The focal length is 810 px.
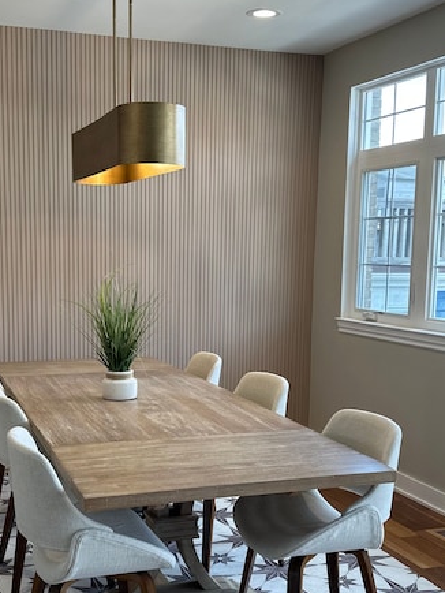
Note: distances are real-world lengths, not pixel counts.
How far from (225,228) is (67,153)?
1.12 m

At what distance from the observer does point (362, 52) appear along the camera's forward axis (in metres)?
5.06

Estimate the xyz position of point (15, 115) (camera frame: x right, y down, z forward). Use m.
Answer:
(-1.21, -1.05, 4.78)

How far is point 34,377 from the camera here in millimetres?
3861

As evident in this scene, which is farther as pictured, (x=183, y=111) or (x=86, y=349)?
(x=86, y=349)

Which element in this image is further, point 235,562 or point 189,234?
point 189,234

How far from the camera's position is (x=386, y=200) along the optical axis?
16.1 ft

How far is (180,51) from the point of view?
16.9 ft

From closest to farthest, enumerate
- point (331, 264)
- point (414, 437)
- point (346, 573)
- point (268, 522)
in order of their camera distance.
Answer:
point (268, 522)
point (346, 573)
point (414, 437)
point (331, 264)

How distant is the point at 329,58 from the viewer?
213 inches

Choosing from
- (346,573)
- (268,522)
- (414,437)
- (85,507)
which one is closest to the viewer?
(85,507)

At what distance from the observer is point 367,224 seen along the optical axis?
5110mm

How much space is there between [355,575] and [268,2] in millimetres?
2805

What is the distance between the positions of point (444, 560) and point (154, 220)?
8.75 feet

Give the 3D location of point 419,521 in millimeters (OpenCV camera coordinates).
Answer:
(999, 1141, 4111)

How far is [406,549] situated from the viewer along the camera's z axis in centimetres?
370

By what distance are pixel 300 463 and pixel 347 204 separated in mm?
3051

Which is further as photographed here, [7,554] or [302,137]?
[302,137]

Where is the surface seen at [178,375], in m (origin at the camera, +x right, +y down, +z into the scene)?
(-0.22, 0.39, 4.03)

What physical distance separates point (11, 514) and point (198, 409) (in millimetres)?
899

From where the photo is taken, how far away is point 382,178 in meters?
4.97

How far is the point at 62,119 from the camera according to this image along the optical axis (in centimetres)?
488

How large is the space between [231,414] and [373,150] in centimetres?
249
